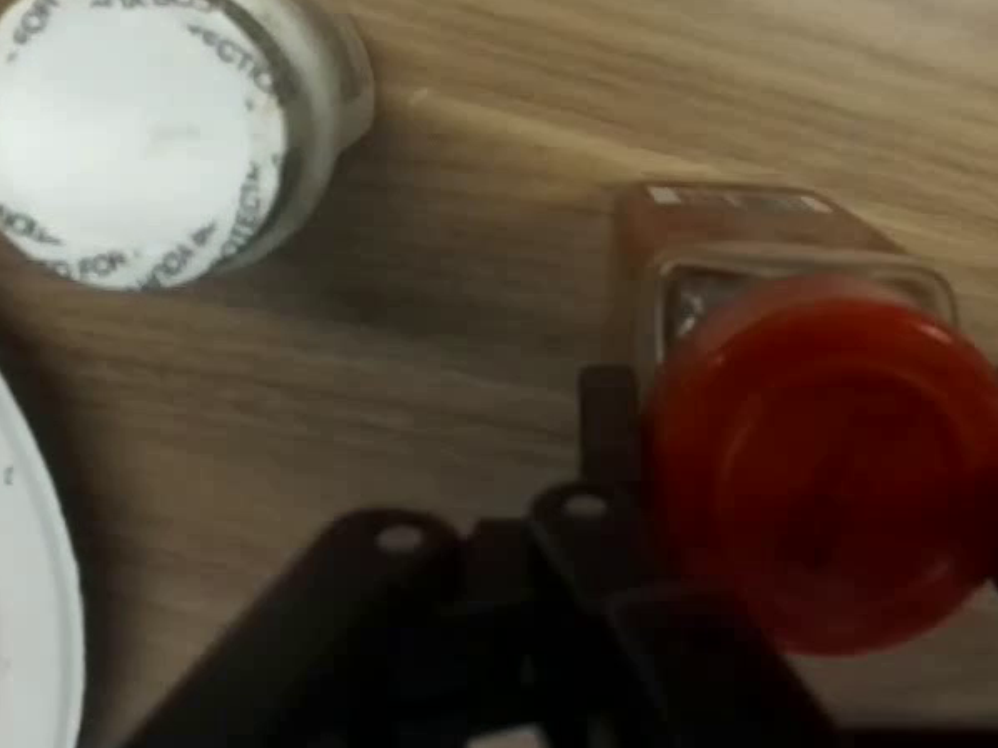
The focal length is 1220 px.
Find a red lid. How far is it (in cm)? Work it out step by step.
Pixel: (836, 436)
Edge pixels: (682, 343), (983, 578)
Size in pixels = √((983 − 682)² + (578 − 343)²) = 382 px
True size ≈ 4.4 cm
Depth = focal length × true size / size in pixels = 1220 × 4.4 / 382 = 14.1 cm
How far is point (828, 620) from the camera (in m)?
0.143
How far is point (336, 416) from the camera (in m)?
0.245
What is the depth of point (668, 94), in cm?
23.5
